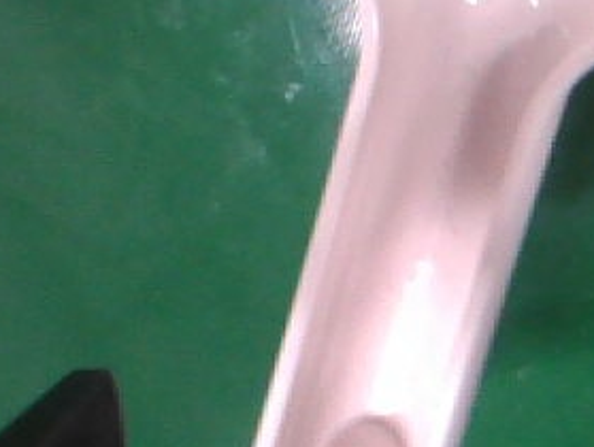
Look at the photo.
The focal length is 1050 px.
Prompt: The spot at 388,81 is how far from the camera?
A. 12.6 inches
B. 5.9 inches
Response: B.

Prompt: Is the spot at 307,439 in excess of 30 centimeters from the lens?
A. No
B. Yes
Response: A.

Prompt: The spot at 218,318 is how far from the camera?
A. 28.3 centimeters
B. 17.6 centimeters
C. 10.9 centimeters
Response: A.

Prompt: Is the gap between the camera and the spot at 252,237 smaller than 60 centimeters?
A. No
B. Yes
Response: B.

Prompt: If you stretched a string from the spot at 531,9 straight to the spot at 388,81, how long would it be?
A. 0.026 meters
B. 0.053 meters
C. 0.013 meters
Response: A.

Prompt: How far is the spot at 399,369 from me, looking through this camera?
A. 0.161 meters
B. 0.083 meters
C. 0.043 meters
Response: A.

